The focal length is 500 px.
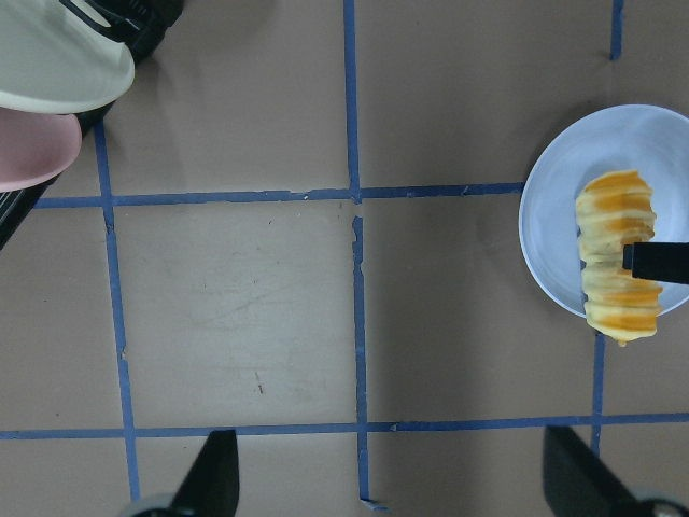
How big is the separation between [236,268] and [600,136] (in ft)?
1.199

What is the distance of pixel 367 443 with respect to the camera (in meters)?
0.518

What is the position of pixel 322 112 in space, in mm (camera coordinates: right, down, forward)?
(-23, -139, 468)

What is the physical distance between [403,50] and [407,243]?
0.589ft

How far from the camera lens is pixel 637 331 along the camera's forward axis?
0.433 meters

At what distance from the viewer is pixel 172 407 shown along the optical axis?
51.3 cm

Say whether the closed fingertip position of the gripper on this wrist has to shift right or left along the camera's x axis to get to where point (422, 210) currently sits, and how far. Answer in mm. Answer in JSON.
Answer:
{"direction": "right", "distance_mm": 60}

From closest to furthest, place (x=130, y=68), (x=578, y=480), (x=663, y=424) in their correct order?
(x=578, y=480) → (x=130, y=68) → (x=663, y=424)

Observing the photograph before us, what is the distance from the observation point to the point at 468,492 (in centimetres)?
52.6

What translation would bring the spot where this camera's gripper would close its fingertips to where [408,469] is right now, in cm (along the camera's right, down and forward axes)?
(5.2, 16.1, 36.2)

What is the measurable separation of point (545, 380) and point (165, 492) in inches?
16.27

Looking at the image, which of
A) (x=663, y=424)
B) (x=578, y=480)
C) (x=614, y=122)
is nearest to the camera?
(x=578, y=480)

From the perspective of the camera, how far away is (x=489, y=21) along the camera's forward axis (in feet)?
1.492

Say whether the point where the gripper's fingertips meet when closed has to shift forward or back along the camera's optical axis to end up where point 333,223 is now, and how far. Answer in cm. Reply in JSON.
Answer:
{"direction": "forward", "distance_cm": 32.4}

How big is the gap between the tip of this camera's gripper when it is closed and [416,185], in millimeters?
347

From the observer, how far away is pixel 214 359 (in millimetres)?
505

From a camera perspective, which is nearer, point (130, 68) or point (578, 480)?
point (578, 480)

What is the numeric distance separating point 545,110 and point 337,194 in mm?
210

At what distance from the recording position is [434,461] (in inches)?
20.52

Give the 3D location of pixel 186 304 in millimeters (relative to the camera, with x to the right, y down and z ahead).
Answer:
(-160, 43, 496)

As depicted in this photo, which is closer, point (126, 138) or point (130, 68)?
point (130, 68)

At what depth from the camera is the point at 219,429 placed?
51.6 cm

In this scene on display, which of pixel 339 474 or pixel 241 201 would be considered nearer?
pixel 241 201

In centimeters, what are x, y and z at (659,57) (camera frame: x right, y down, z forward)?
(28.9, -18.8, 46.0)

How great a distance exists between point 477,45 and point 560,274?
0.753 feet

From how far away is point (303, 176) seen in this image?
1.564ft

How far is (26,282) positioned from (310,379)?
0.298m
